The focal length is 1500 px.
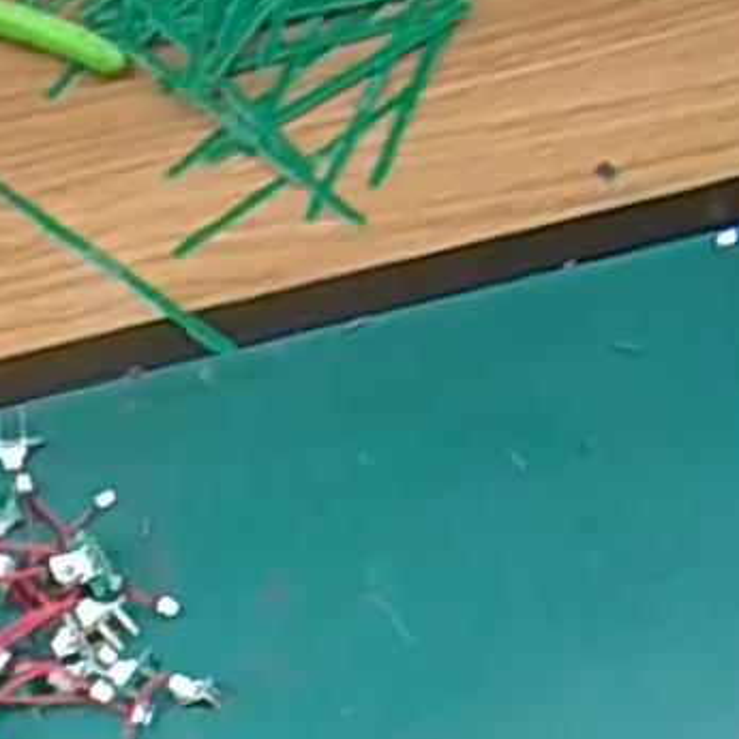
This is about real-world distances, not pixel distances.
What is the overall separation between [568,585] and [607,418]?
0.049m

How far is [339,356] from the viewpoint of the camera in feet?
1.373

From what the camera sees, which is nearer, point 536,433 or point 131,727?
point 131,727

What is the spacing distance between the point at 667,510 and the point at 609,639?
38 millimetres

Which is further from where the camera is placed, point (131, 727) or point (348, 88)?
point (348, 88)

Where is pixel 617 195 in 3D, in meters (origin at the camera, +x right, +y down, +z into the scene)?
(0.067, -0.046, 0.415)

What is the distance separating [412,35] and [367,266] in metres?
0.074

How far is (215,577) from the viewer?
38.5 cm

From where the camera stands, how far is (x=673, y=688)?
1.240 feet

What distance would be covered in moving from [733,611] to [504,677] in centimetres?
6.2

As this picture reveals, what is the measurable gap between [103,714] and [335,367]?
0.116 m

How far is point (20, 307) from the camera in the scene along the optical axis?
39.3 centimetres

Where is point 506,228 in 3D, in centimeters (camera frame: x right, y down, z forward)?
(3.7, -3.7, 40.9)

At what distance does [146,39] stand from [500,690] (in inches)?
8.01

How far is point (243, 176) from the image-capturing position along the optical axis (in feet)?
1.352

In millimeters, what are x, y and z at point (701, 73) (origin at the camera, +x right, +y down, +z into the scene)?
(92, -81, 431)

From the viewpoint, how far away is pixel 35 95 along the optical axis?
1.394ft

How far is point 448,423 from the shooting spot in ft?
1.342

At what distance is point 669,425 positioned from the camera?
40.9 cm

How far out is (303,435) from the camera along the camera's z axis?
40.6cm
